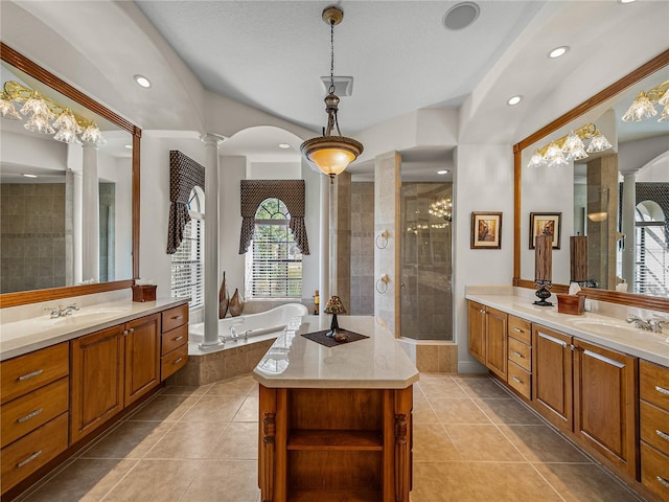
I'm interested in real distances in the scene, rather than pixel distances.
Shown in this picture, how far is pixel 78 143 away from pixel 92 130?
0.21m

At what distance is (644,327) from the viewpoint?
1871 mm

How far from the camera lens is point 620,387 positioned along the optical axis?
64.0 inches

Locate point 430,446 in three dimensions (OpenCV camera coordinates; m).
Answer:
(0.70, 1.42, 2.14)

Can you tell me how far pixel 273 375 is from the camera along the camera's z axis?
1257mm

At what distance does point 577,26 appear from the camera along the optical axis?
1.98 meters

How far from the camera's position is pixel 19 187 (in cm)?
199

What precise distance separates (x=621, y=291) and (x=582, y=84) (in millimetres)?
1718

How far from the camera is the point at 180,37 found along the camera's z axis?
2.28 m

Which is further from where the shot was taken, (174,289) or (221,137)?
(174,289)

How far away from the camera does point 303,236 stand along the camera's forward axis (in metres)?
5.14

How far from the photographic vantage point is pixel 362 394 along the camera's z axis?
4.82 feet

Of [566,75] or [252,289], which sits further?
[252,289]

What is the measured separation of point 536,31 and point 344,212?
2876mm

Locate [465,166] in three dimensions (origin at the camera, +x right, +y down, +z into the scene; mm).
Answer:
(1552, -995, 3484)

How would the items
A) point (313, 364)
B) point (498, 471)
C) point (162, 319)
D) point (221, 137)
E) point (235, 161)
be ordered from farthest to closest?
point (235, 161)
point (221, 137)
point (162, 319)
point (498, 471)
point (313, 364)

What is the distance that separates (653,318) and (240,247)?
494 centimetres

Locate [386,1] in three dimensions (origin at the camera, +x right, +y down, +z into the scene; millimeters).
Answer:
(336, -1621, 1915)

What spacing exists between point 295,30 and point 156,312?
2.54 m

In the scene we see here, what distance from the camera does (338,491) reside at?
1438 mm

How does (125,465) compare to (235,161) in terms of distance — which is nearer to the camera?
(125,465)

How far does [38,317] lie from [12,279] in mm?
309

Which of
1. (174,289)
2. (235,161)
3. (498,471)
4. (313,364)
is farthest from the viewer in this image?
(235,161)
